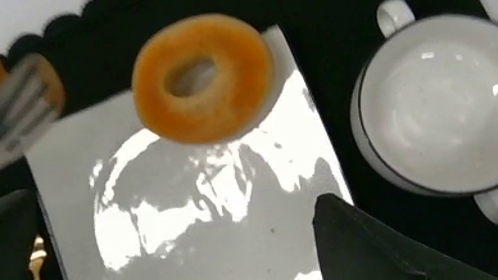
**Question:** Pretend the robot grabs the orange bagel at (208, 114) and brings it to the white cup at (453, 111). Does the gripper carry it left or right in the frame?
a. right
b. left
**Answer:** a

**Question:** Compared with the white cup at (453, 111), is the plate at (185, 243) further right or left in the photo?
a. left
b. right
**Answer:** a

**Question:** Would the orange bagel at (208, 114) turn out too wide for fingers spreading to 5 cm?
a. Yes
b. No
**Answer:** a

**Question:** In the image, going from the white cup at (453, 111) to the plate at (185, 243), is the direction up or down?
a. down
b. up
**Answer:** a

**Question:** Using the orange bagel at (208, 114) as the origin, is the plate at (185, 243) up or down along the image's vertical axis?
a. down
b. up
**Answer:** a

